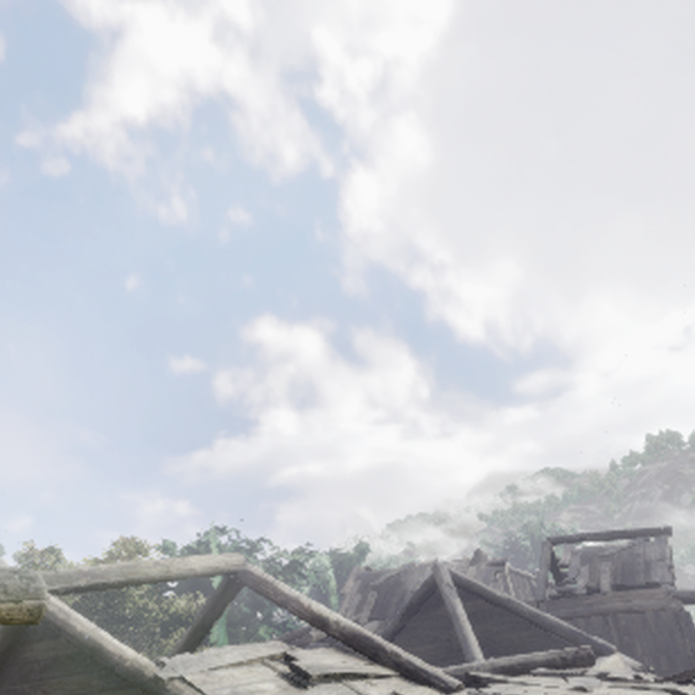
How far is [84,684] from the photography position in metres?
9.69

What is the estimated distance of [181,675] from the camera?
8.94 metres

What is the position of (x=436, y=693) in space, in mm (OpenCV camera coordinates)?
(1442, 5677, 11292)

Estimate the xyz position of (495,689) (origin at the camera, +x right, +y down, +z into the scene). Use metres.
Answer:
(2.50, 5.86, 11.93)

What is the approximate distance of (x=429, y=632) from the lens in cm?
2160

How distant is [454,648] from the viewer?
21.0 metres

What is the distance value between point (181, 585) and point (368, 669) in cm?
2999

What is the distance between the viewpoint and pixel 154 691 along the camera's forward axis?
28.9 ft

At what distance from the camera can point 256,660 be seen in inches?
404

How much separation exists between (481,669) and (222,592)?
567 cm

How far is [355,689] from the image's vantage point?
10.4 m

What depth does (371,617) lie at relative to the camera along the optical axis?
3216 centimetres

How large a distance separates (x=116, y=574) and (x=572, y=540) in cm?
2620

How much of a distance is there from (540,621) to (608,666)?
7.60 feet

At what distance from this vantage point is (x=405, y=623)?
2200 centimetres

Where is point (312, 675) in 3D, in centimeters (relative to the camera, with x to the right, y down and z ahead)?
(-50, 479, 989)
